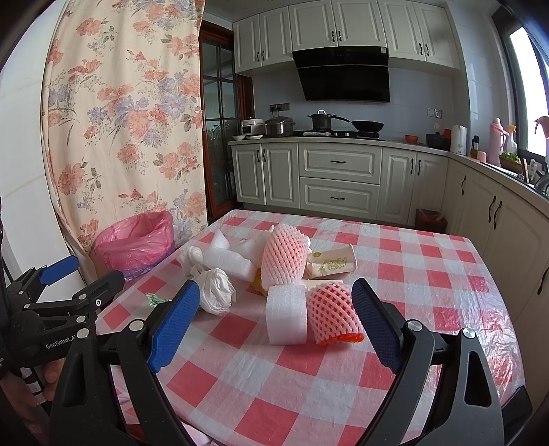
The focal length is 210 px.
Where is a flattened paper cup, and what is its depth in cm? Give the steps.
Position in the image: (331, 264)
Edges: (327, 250), (332, 274)
Span in the image = √((332 - 327)² + (274 - 250)²) = 25 px
Real span ≈ 4.6 cm
Distance = focal length × real span / span in the image = 210 × 4.6 / 25 = 38.6 cm
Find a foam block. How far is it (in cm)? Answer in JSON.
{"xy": [287, 314], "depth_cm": 24.2}
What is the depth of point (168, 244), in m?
0.504
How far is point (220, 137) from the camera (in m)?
2.232
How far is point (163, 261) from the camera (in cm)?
47.8
